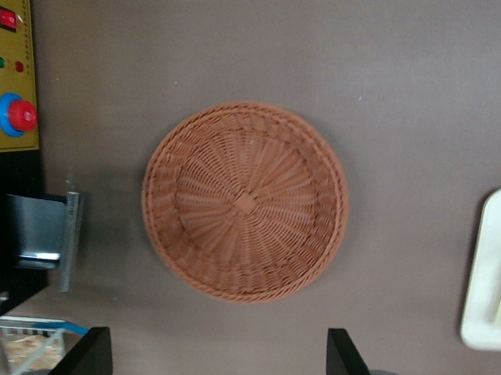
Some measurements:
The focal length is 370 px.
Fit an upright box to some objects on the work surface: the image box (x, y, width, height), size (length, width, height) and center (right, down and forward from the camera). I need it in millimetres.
1. round wicker basket: [142, 102, 206, 200]; [283, 281, 57]; [-9, 25, 545] mm

